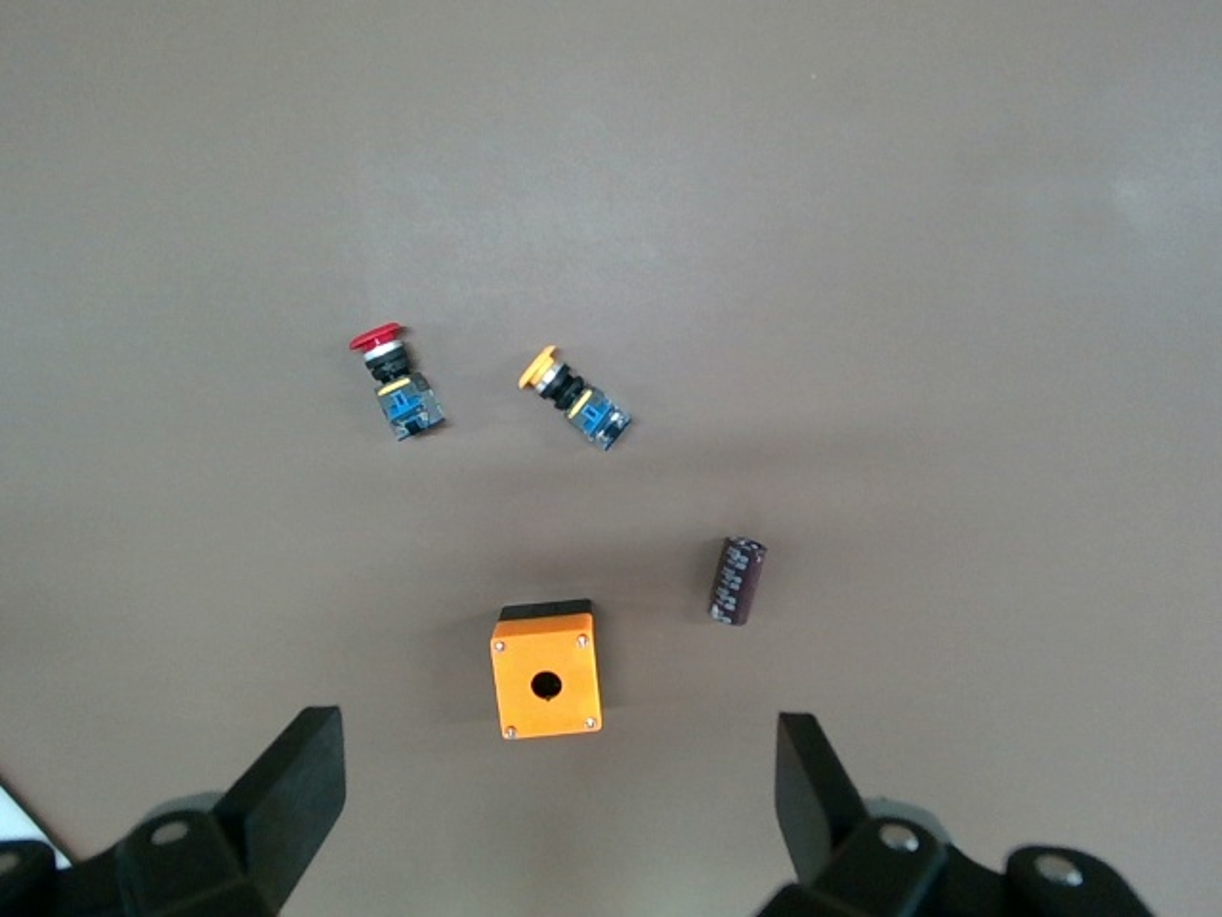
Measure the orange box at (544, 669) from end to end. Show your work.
Real span ≈ 9.5 cm
Opposite edges: (539, 603), (550, 735)
Span in pixels = √((550 - 539)² + (735 - 603)²) = 132 px
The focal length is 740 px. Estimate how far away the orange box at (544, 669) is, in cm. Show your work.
Distance = focal length × real span / span in pixels = 740 × 9.5 / 132 = 53.3 cm
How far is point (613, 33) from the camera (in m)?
0.504
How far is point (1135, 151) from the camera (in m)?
0.526
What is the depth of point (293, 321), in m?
0.531
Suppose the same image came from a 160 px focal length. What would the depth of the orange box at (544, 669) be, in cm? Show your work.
Distance = focal length × real span / span in pixels = 160 × 9.5 / 132 = 11.5 cm
